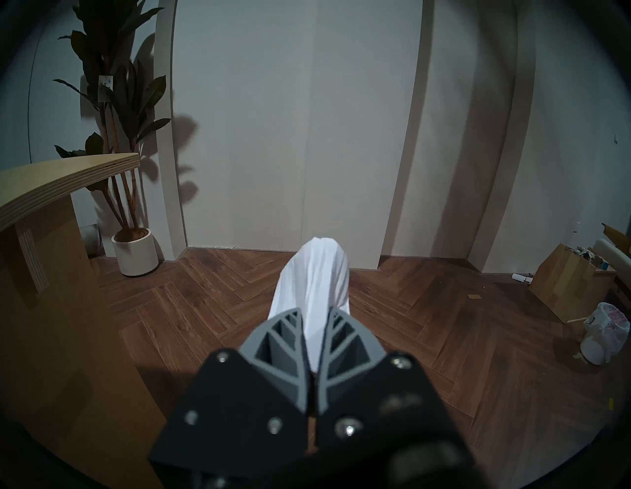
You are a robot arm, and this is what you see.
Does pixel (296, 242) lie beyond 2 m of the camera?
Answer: no
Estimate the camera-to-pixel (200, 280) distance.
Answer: Depth: 1.27 m.
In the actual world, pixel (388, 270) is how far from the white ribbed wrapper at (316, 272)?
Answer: Roughly 1.49 m.
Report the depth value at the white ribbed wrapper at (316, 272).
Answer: The white ribbed wrapper at (316, 272) sits about 0.12 m away.
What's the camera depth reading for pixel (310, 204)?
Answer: I'd estimate 1.33 m.
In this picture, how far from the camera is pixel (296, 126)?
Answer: I'd say 1.32 m.
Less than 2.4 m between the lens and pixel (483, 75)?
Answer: yes
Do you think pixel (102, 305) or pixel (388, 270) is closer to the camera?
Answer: Pixel (102, 305).
